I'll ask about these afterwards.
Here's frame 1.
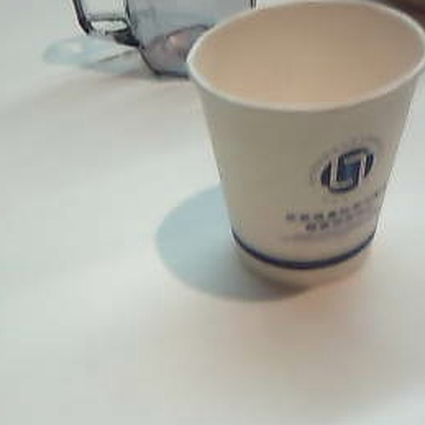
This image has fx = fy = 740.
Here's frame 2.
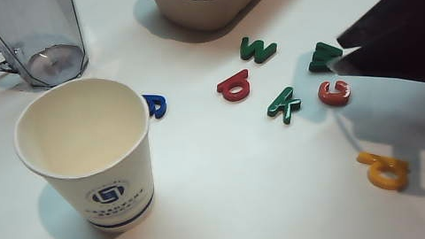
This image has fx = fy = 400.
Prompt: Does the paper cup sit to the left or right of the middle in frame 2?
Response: left

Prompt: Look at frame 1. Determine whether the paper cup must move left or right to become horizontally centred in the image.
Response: left

